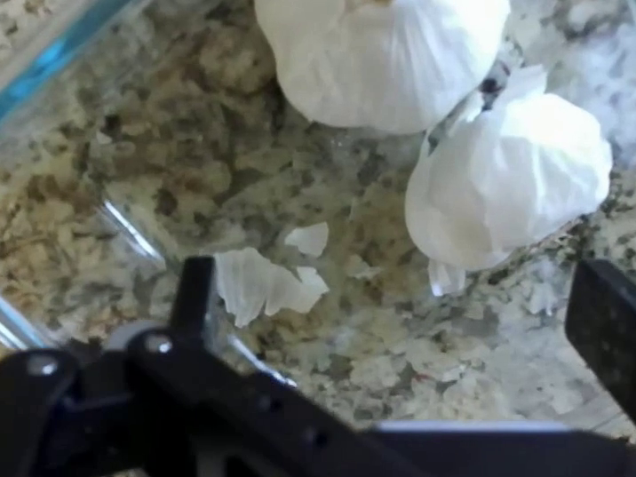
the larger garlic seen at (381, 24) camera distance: 14.6 cm
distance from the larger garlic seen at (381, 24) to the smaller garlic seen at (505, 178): 5.1 cm
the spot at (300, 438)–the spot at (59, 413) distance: 3.7 cm
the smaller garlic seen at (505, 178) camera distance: 16.7 cm
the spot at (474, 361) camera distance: 24.1 cm
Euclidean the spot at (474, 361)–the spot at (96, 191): 14.5 cm
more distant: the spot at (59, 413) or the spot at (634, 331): The spot at (634, 331)
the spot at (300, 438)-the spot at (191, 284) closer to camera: The spot at (300, 438)
